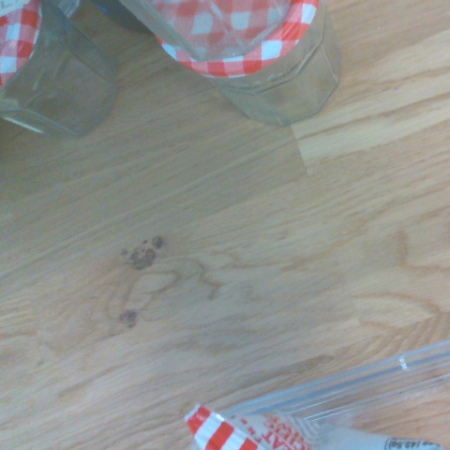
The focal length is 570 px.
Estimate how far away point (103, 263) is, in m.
0.370
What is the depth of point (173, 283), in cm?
35.5
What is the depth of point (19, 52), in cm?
30.2
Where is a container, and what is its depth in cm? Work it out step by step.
Pixel: (60, 94)
Edge pixels: (37, 131), (85, 35)
Span in the image = sqrt((85 - 37)^2 + (131 - 35)^2) = 107 px
Physical span ≈ 6.9 cm
Distance = focal length * physical span / span in the image = 570 * 6.9 / 107 = 36.8 cm
